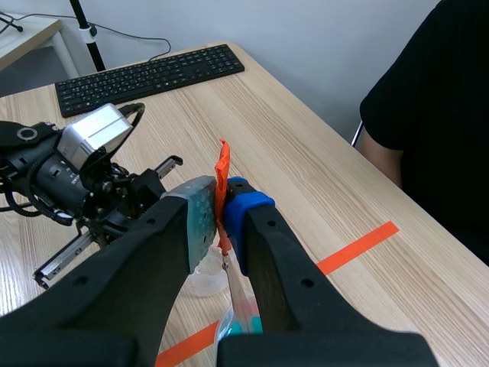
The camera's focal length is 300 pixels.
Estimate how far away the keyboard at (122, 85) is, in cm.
68.9
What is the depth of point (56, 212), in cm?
28.9
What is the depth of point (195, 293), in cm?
39.6
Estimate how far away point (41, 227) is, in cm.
45.6
